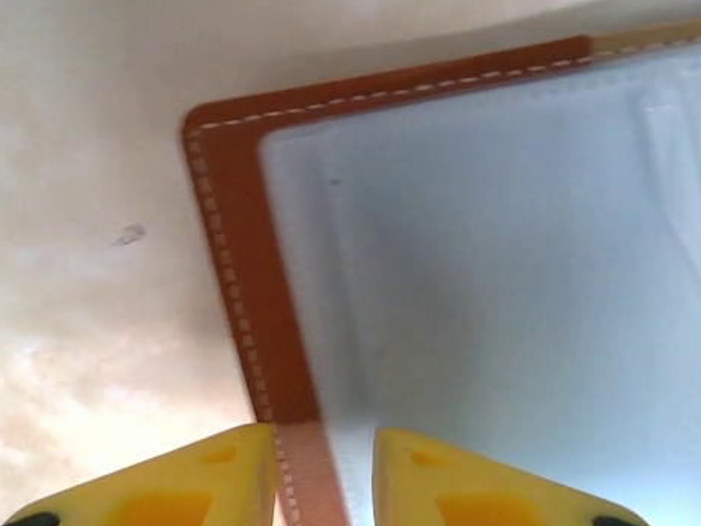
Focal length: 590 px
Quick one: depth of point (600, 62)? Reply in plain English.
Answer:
It's 0.081 m away.
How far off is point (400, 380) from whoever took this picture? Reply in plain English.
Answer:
That's 0.107 m.
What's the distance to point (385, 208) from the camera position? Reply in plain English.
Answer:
About 0.095 m.
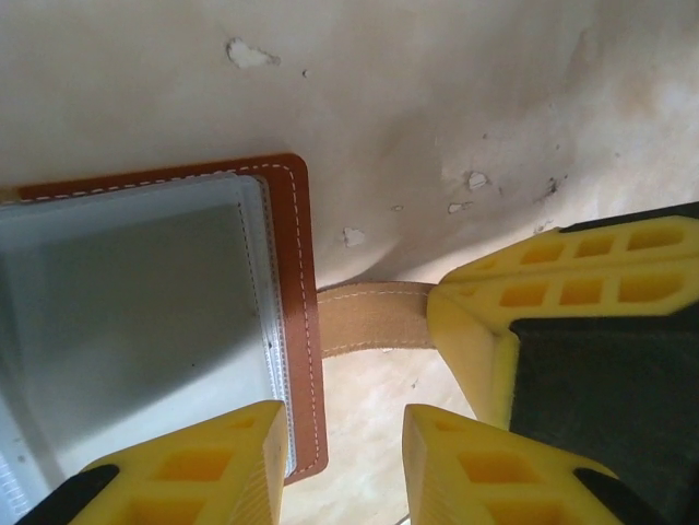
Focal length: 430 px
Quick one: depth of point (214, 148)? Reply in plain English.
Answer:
It's 0.097 m away.
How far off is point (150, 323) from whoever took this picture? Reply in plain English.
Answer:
That's 0.097 m.
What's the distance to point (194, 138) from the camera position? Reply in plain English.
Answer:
About 0.094 m.
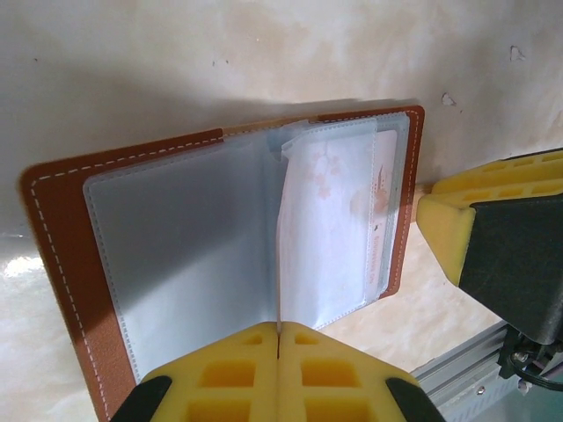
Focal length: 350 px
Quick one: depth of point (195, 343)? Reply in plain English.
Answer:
It's 0.140 m away.
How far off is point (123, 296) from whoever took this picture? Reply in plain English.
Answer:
That's 0.119 m.
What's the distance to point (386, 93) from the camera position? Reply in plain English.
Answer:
About 0.150 m.
